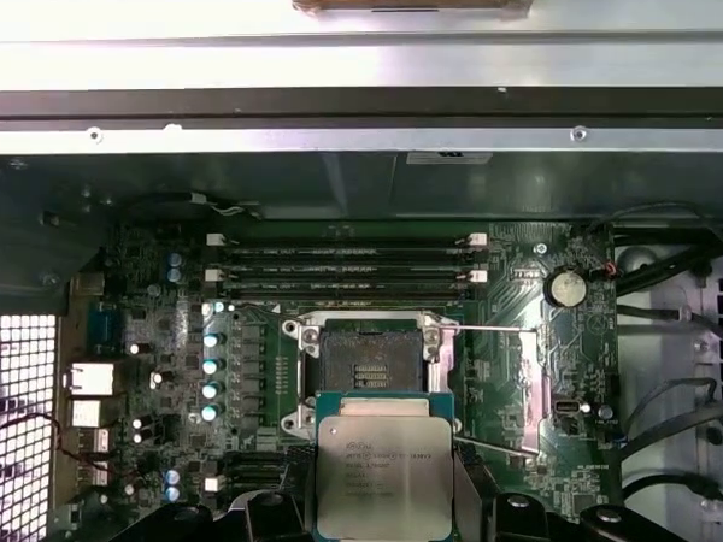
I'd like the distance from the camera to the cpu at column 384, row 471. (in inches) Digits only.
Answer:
5.9
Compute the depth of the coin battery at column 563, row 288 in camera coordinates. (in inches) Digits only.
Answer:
10.8
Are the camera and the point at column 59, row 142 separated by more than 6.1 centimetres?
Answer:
Yes.
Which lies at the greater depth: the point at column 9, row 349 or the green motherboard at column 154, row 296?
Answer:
green motherboard at column 154, row 296
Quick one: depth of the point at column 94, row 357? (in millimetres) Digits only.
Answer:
262
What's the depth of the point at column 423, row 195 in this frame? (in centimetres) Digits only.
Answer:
23.3
